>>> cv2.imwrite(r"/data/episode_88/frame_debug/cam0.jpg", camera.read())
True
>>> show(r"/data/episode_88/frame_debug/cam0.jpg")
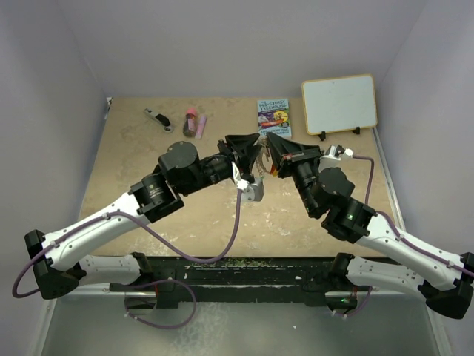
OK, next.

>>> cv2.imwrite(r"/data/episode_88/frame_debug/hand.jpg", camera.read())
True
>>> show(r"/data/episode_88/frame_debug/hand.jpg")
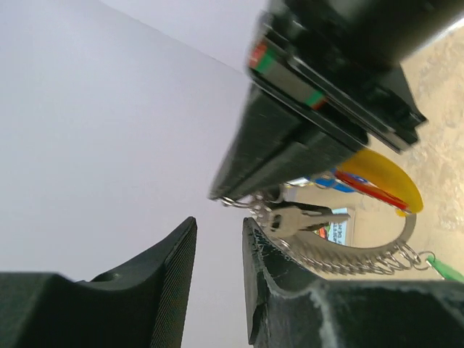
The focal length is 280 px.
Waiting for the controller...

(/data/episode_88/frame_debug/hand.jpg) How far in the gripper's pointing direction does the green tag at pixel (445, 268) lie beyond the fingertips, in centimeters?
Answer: 9.4cm
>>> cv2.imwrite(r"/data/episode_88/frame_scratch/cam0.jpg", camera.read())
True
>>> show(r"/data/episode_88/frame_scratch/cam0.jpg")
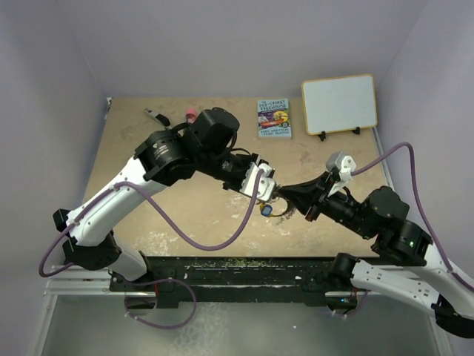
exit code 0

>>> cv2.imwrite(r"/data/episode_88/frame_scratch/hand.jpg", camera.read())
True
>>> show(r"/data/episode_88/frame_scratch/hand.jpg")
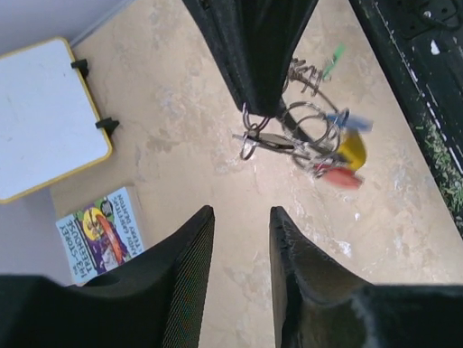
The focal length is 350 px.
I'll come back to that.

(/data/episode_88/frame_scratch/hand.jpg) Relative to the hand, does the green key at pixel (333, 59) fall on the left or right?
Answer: right
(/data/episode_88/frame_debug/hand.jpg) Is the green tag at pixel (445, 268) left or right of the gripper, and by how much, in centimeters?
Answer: right: 32.1cm
